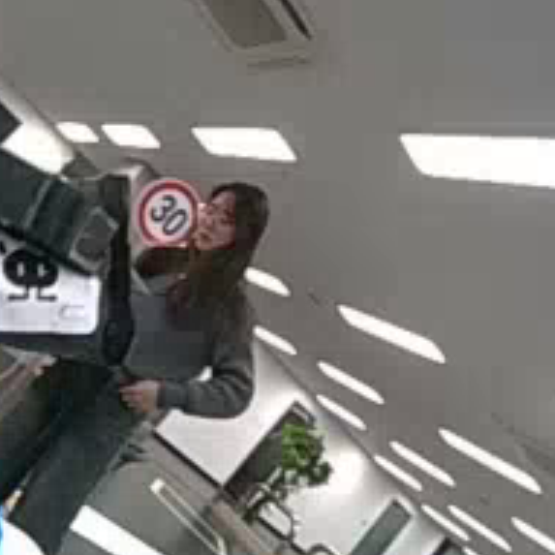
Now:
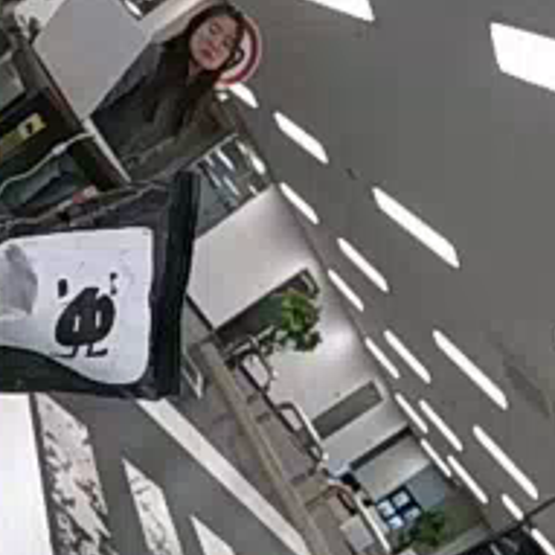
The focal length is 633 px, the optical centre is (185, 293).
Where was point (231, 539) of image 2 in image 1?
out of view
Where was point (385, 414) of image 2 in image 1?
[418, 530]
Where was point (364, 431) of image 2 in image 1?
out of view
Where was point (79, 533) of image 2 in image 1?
out of view
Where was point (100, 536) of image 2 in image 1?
out of view
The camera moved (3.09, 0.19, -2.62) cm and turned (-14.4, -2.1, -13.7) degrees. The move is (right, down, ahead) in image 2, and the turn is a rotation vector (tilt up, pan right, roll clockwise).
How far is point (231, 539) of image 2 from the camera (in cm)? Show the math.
In image 1: out of view, so can't triangulate
Depth by eye ≈ 429.8 cm
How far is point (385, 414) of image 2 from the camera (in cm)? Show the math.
In image 1: (418, 530)
Lens distortion: small
Without the rotation = (418, 530) rotated by (14.4, 2.1, 13.7) degrees = (386, 411)
Shift in y = 411 - 414 = -3 px, too small to triangulate
Depth by eye ≈ 825.4 cm
